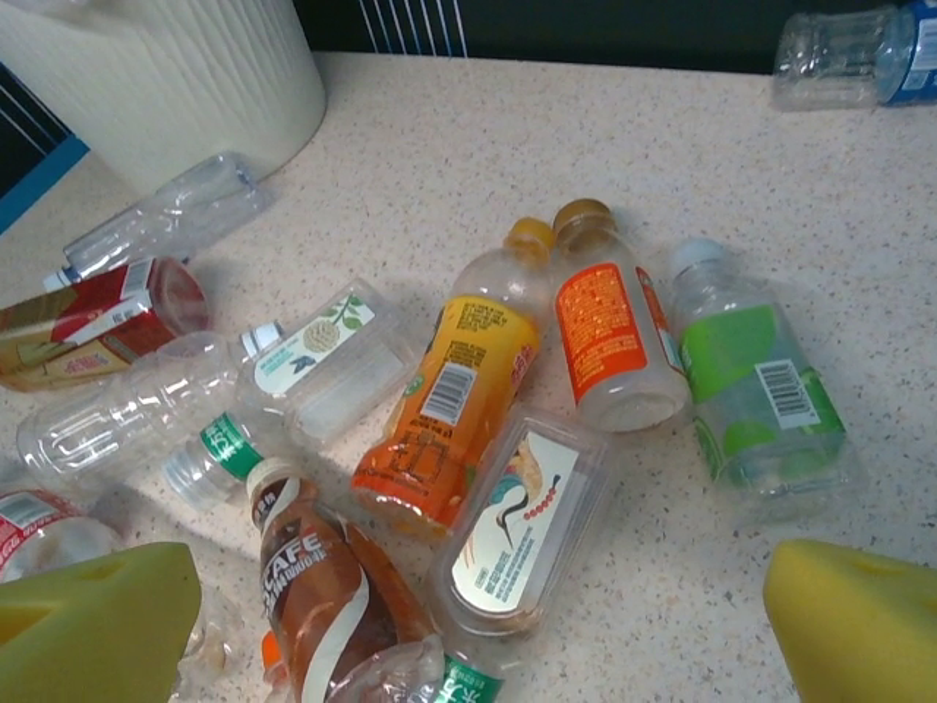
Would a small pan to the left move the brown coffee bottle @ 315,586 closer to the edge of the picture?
no
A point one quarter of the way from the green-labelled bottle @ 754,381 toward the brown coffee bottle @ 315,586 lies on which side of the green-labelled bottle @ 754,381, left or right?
left
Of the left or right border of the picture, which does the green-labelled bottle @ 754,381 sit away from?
left
